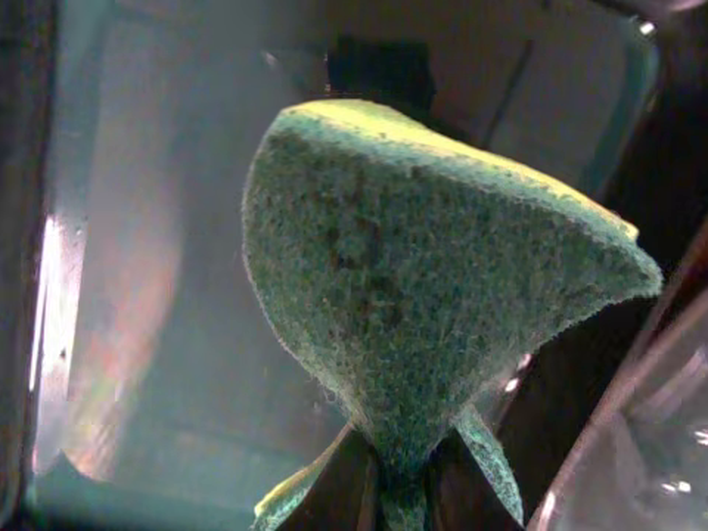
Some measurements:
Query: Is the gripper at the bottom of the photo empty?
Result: No, the gripper is holding something.
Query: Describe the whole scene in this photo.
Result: Dark gripper fingers at the bottom pinch a green and yellow sponge, making it fan out. Behind it is a glossy grey surface with rounded corners and bright reflections. Part of a clear, shiny object shows at the lower right.
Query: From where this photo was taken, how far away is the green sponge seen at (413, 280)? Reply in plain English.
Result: Close to 0.066m.
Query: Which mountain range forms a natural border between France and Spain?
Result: The Pyrenees form a natural border between France and Spain.
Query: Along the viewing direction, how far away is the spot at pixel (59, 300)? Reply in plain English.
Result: The spot at pixel (59, 300) sits about 0.172m away.
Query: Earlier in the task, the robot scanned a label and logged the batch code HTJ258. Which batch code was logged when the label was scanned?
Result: HTJ258
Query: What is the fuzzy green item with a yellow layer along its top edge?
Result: A cleaning sponge
